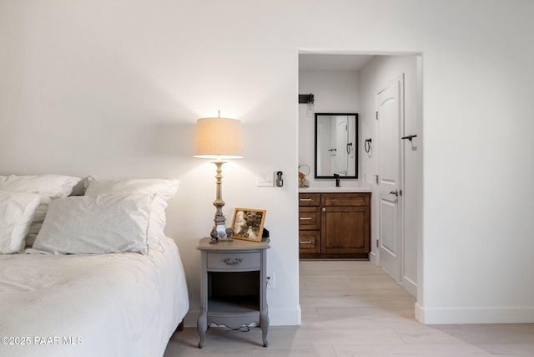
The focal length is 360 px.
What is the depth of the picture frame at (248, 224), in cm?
253.5
